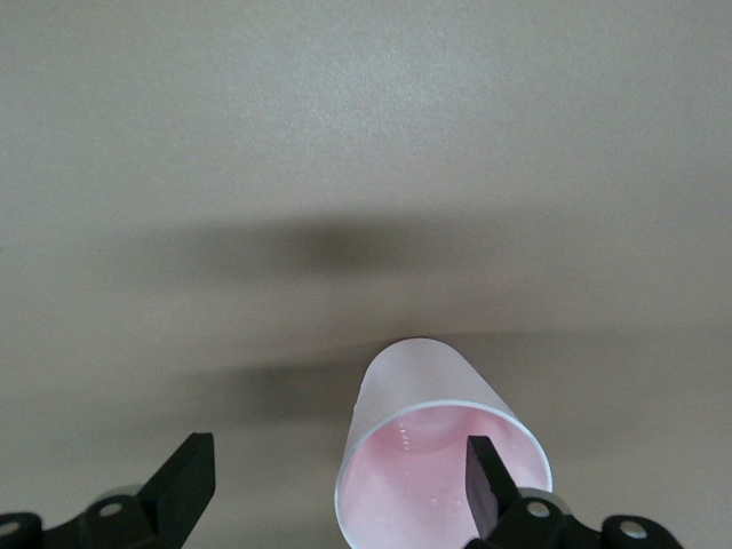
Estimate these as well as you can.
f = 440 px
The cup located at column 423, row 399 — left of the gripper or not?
no
